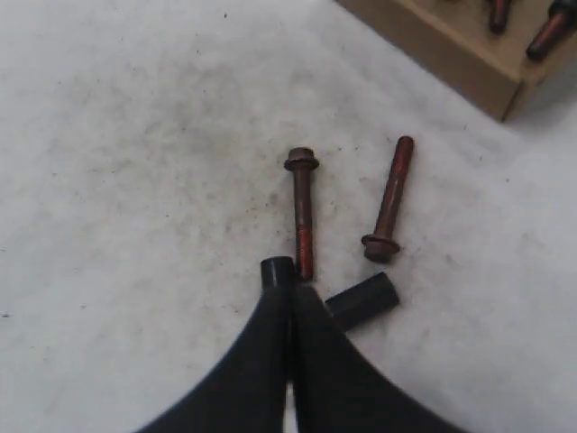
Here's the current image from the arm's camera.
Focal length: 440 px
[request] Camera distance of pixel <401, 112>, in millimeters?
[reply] 264 mm.
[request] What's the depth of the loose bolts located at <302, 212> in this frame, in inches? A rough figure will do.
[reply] 9 in.
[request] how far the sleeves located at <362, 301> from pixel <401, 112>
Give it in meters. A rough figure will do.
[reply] 0.12 m.
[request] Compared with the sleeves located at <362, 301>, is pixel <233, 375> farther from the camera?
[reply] Nope.
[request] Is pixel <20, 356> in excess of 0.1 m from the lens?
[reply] Yep.
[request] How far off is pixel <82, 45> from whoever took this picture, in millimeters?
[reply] 319 mm.
